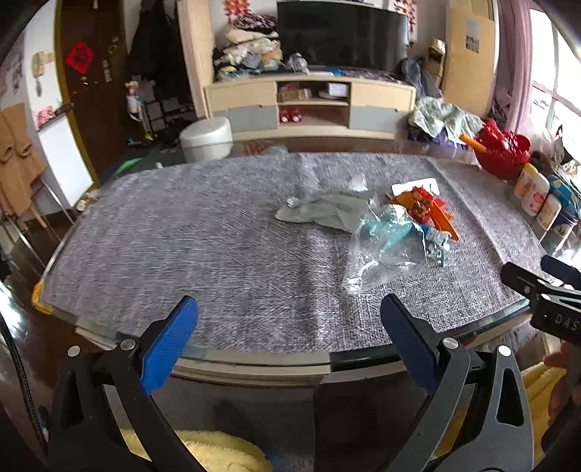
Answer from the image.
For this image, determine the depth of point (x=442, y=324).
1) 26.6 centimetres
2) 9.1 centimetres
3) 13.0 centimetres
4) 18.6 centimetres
4
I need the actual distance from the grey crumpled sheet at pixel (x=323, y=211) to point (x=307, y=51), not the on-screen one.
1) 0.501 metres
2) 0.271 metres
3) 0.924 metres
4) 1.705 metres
4
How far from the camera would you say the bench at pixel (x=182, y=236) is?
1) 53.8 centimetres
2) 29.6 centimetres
2
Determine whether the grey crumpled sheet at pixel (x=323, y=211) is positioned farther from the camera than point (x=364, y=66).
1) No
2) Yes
1
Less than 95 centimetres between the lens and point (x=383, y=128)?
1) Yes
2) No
2
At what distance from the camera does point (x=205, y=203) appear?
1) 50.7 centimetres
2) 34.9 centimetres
2
